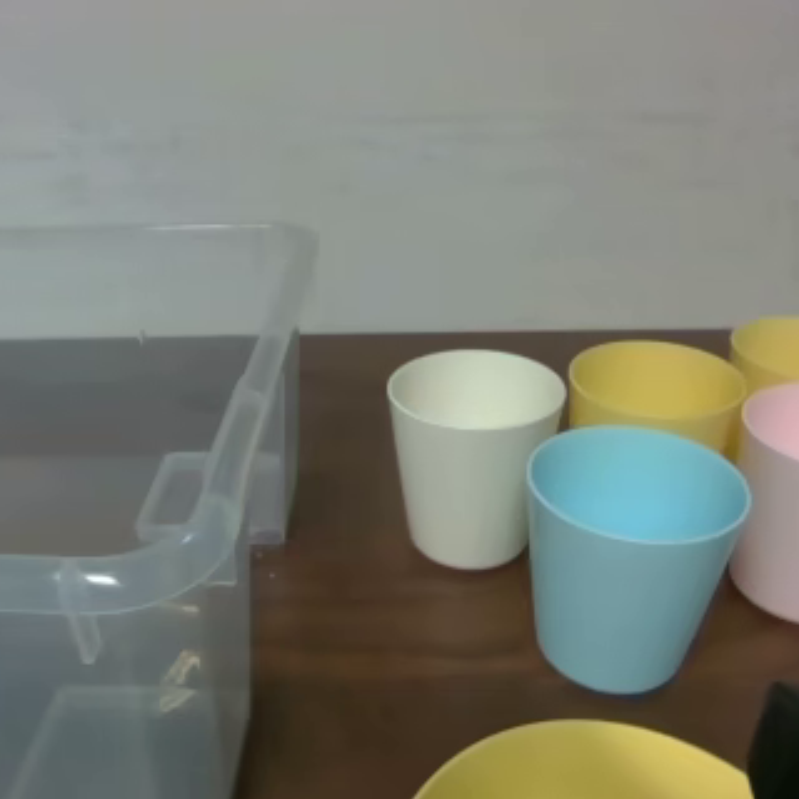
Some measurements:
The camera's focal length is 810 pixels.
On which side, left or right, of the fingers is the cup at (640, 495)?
Right
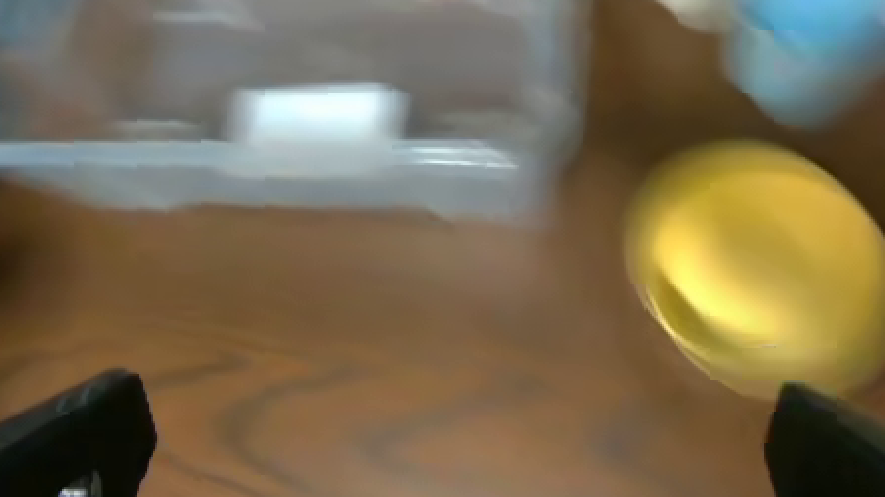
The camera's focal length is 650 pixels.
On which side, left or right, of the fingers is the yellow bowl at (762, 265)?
Right
